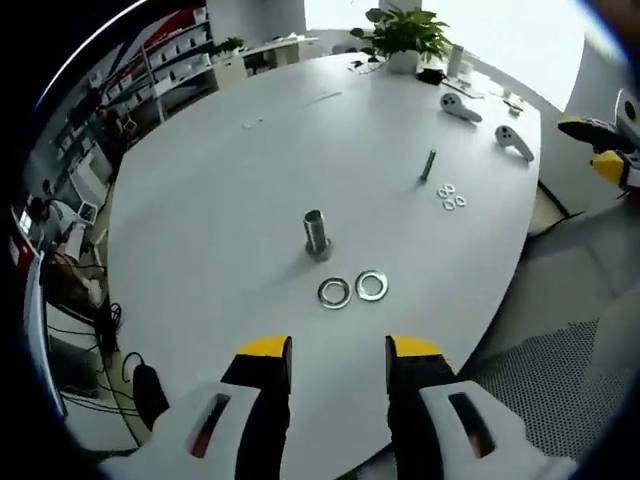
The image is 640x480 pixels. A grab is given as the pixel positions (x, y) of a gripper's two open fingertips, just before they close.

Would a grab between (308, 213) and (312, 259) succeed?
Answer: Yes

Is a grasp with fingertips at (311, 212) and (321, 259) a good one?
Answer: Yes

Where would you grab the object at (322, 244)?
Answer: [[297, 236], [334, 231]]

